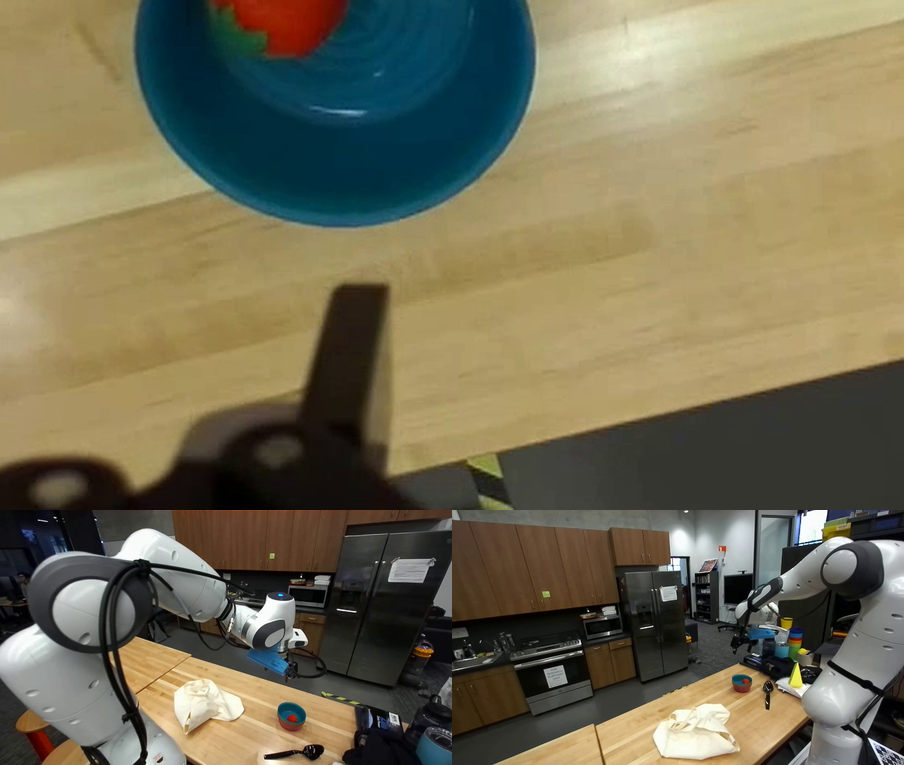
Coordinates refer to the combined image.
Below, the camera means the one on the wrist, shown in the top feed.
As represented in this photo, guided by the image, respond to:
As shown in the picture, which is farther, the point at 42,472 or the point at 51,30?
the point at 51,30

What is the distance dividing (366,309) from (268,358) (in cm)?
37.2

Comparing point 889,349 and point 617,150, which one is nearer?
point 617,150

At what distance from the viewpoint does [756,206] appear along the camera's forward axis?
0.48 metres

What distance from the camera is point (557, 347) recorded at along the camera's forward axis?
518 millimetres

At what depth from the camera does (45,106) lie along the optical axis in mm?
437

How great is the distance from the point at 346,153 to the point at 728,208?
0.16 meters

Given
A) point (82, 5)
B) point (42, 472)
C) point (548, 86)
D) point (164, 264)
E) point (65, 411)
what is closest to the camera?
point (42, 472)

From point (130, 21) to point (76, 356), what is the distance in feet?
0.51

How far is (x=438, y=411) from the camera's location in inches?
21.06

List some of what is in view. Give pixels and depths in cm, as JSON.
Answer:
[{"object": "round teal bowl", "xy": [342, 168], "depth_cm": 42.0}]

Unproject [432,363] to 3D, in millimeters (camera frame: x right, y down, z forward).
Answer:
(-8, 47, 518)

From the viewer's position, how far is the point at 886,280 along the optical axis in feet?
1.67

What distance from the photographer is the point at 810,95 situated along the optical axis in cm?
45.1

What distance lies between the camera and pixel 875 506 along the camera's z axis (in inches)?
65.78

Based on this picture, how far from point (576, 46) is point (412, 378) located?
16.9 centimetres

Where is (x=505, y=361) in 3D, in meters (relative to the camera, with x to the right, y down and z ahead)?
(0.023, 0.046, 0.520)

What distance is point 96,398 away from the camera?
518mm
